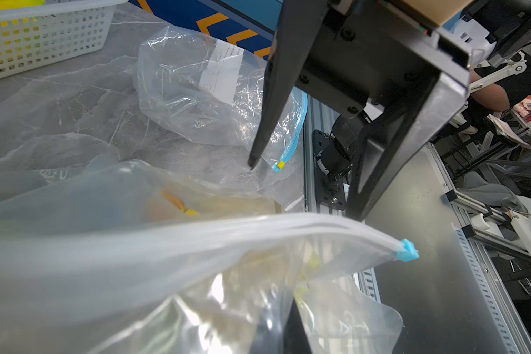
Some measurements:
What's the depth of the white card at (x=218, y=79) in this frame? -> Roughly 36.4 cm
will need to grip the white card at (x=218, y=79), how wide is it -> Roughly 4.8 cm
